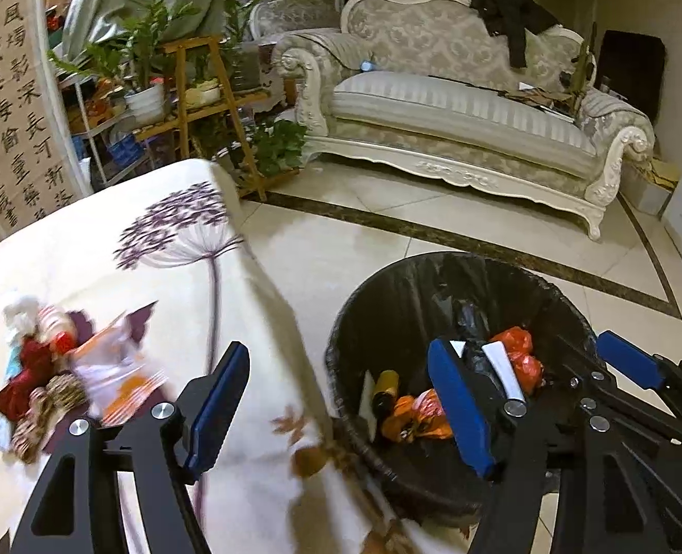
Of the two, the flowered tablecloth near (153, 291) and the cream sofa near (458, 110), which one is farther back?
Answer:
The more distant is the cream sofa.
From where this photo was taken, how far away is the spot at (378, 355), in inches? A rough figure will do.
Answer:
The spot at (378, 355) sits about 13 in away.
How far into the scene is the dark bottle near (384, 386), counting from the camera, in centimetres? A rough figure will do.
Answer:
32 cm, roughly.
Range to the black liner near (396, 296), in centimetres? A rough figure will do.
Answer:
I'd say 33 cm.
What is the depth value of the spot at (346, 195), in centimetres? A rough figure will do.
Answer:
Close to 141 cm.
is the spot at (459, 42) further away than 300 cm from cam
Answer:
No.
